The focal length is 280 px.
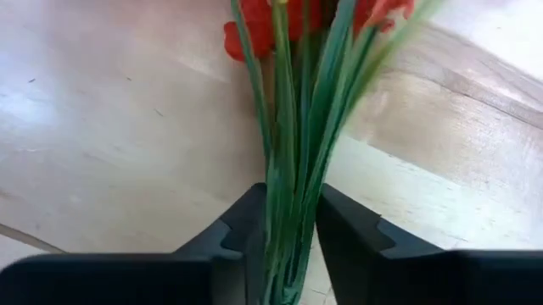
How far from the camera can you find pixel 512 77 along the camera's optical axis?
120 mm

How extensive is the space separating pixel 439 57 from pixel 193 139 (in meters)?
0.110

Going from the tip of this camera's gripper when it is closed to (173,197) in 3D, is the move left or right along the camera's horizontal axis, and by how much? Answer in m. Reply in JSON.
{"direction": "left", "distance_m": 0.049}

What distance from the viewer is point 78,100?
109 millimetres

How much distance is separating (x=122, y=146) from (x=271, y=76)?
0.065 metres

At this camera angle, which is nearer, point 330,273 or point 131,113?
point 330,273

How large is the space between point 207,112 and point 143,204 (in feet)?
0.148

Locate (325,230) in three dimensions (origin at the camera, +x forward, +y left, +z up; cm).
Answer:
(9.1, -1.8, -2.7)

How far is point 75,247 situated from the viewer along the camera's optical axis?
10.8 centimetres

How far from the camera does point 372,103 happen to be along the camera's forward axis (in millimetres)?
116

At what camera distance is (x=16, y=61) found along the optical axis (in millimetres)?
108

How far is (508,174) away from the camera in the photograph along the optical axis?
0.393ft

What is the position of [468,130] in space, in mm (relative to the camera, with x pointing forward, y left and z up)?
(119, -86, 8)

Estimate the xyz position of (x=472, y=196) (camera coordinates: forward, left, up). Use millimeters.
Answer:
(119, -88, -20)

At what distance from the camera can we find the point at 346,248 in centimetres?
7.4

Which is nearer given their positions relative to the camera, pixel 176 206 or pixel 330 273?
pixel 330 273

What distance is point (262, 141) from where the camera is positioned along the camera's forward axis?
0.112 metres

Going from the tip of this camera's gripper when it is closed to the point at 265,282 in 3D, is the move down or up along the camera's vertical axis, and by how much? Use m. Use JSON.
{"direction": "down", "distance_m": 0.031}

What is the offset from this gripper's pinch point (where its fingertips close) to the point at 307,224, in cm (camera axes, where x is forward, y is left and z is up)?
(-1.0, -0.3, -0.8)

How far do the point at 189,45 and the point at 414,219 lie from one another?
119mm

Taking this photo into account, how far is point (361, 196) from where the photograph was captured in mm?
116

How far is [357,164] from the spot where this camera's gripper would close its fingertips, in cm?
3.0

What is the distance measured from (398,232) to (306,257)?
0.044 metres

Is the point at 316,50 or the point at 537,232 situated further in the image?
the point at 537,232

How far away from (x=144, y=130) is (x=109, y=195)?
30 mm
